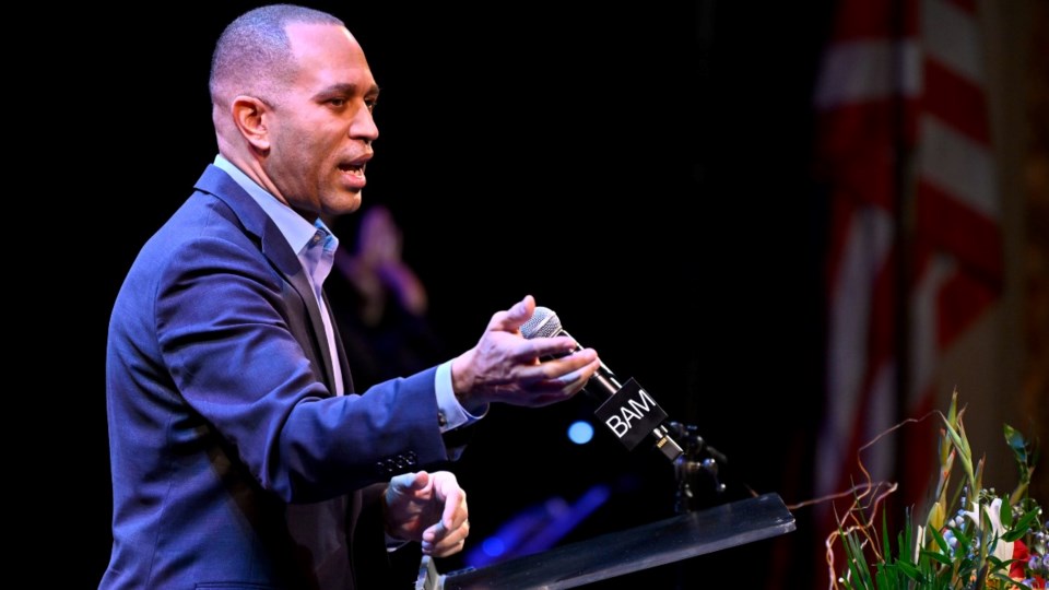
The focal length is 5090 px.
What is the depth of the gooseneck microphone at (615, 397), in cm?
480.8
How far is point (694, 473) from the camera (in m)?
5.094
